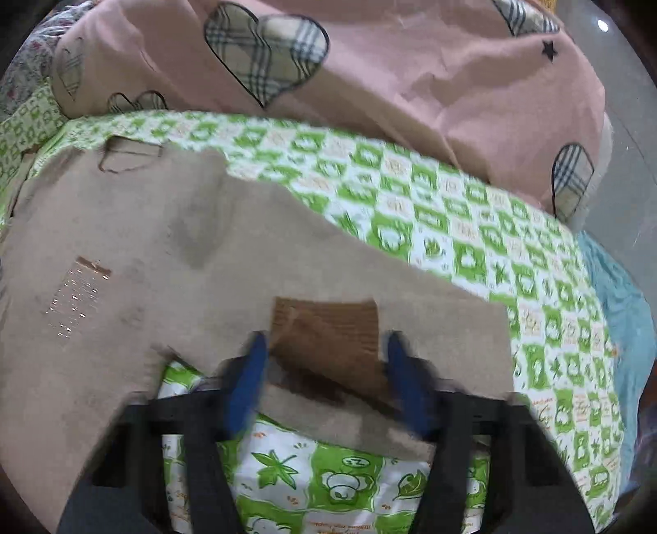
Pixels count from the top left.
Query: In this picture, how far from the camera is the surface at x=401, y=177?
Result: approximately 10.6 inches
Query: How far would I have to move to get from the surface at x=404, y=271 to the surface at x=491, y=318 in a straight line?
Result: approximately 3.1 inches
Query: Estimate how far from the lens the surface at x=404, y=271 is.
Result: approximately 7.2 inches
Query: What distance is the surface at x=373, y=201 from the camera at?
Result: approximately 8.9 inches
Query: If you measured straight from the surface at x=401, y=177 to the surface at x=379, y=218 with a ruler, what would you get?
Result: approximately 3.8 inches
